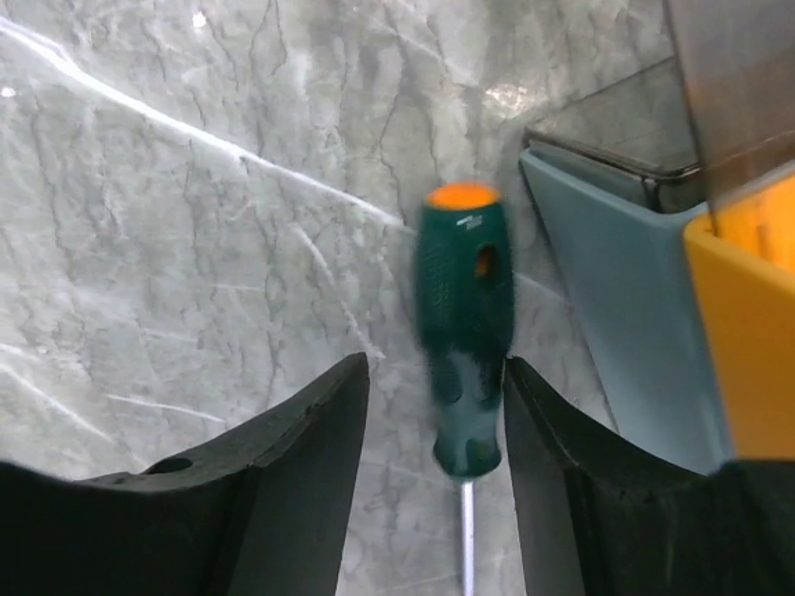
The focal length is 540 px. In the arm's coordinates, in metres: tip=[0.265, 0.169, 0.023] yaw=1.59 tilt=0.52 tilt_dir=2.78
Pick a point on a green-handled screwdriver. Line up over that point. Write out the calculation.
Green-handled screwdriver: at (464, 286)
Spot straight below the gripper: (433, 368)
Error right in the image ≈ 0.007 m
Error up in the image ≈ 0.026 m
Image right, in the arm's axes = (cos(yaw), sin(yaw)) = (cos(1.59), sin(1.59)) = (-0.019, 1.000)
Image up, in the arm's axes = (-sin(yaw), cos(yaw)) = (-1.000, -0.019)
Move = error right × image right + error up × image up = 0.007 × (-0.019, 1.000) + 0.026 × (-1.000, -0.019) = (-0.026, 0.007) m
New position = tip + move = (0.265, 0.169) + (-0.026, 0.007) = (0.239, 0.176) m
Distance to move = √((-0.026)² + 0.007²) = 0.027 m
Lined up to begin with (within 0.02 m)? 0.027 ≥ 0.02, so no
